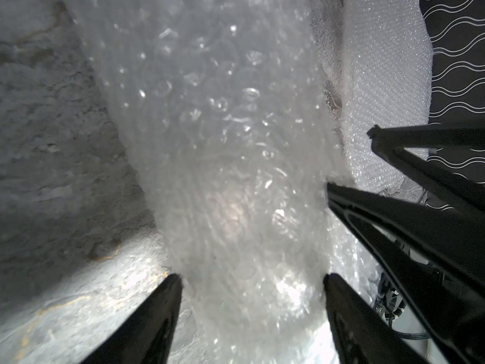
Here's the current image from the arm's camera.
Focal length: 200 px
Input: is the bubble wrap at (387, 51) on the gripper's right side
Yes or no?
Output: yes
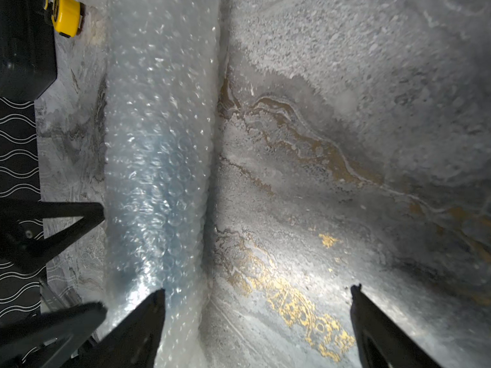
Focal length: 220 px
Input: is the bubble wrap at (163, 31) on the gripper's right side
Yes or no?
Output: no
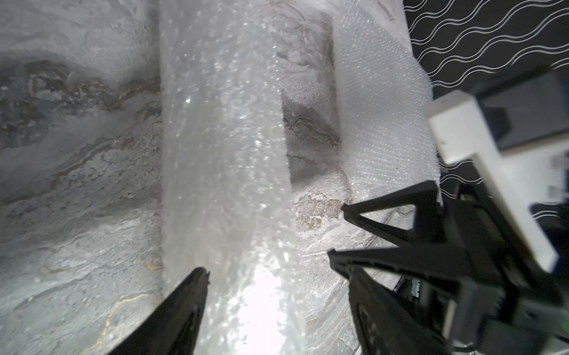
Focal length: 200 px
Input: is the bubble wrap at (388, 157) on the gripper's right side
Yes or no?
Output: yes
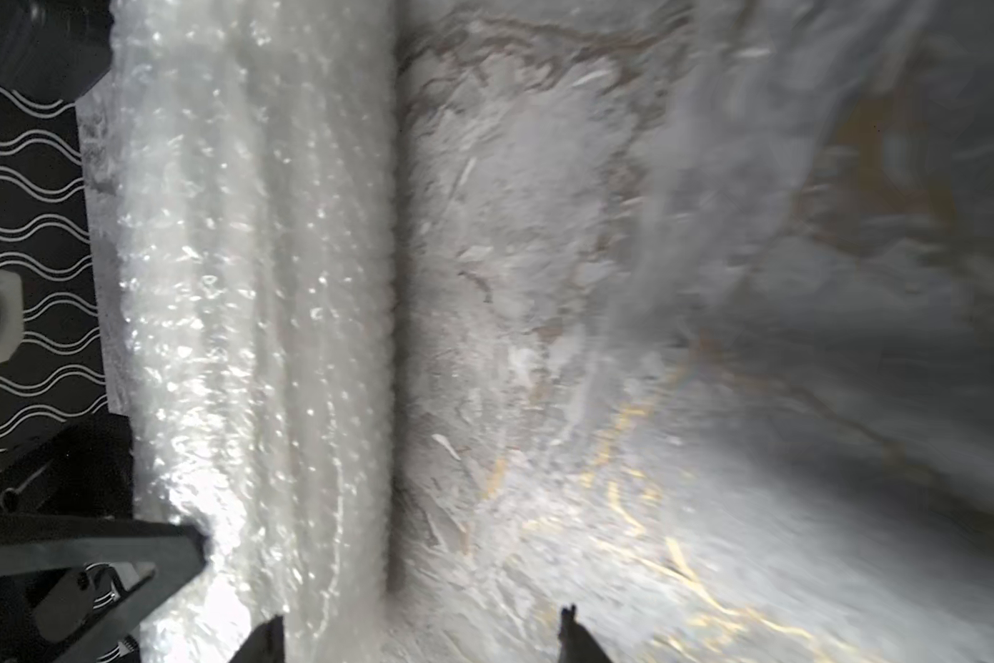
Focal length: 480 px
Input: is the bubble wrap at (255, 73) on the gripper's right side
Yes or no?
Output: no
